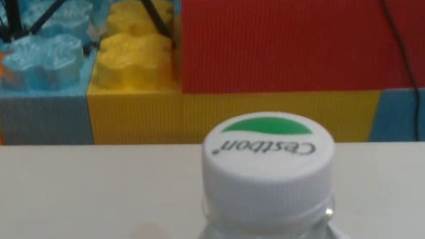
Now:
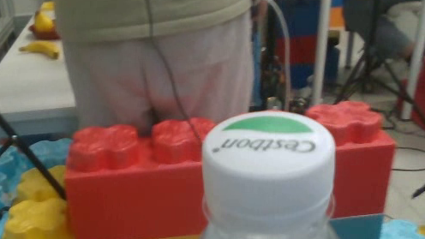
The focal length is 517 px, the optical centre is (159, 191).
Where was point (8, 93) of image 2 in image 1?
out of view
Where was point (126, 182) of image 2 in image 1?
[260, 9]
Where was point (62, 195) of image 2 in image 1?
[162, 31]
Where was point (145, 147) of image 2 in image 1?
out of view
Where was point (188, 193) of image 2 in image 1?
[338, 31]
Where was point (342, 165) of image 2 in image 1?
out of view
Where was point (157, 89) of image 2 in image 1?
out of view
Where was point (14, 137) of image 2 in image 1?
out of view
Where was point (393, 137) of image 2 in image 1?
out of view
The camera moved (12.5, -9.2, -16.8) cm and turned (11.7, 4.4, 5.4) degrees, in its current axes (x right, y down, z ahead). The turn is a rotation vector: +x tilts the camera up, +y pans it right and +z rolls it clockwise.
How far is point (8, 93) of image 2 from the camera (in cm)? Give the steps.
Match in image 1: out of view, so can't triangulate
Depth by eye ≈ 150.9 cm
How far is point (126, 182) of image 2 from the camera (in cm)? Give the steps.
Match in image 1: (260, 9)
Lens distortion: small
Without the rotation = (260, 9) rotated by (-11.7, -4.4, -5.4) degrees = (204, 116)
Parallax in x = 204 - 126 = 78 px
Pixels from centre = 204 - 159 = 45 px
Depth = (focal length * move right - pixels from centre * move ahead) / parallax = (517 * 12.5 - 45 * (-16.8)) / 78 = (6462.5 - (-756)) / 78 = 7218.5 / 78 = 92.5 cm
